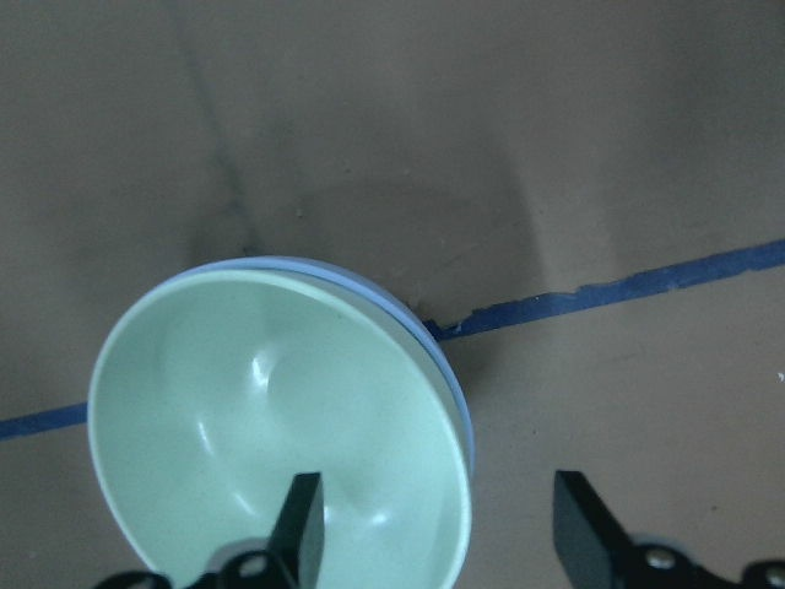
the green bowl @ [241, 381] horizontal side vs hand: Left
measured depth of the green bowl: 234 mm
